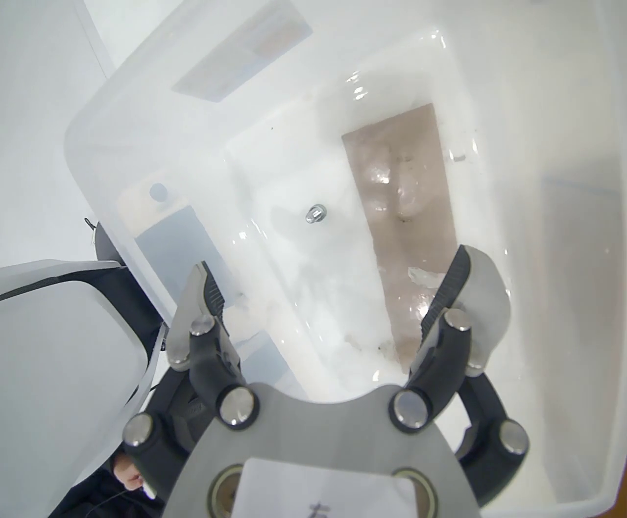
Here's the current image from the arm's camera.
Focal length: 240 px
- distance from camera to the dull brown cardboard strip at <402, 196>?
- approximately 16.3 centimetres
- Need depth of the silver bolt at <314, 214> from the camera.
- approximately 17.7 centimetres
- Find the depth of the point at <489, 45>.
- approximately 12.4 centimetres
- Is the point at <545, 188> nearer to the point the photo was taken from than the point at <142, 215>?
- no
- What depth does the camera see the point at <180, 319> at?
- approximately 8.7 centimetres
- Roughly how far is the point at <489, 45> from the silver bolt at <314, 214> in the actual scene?
- approximately 14.2 centimetres
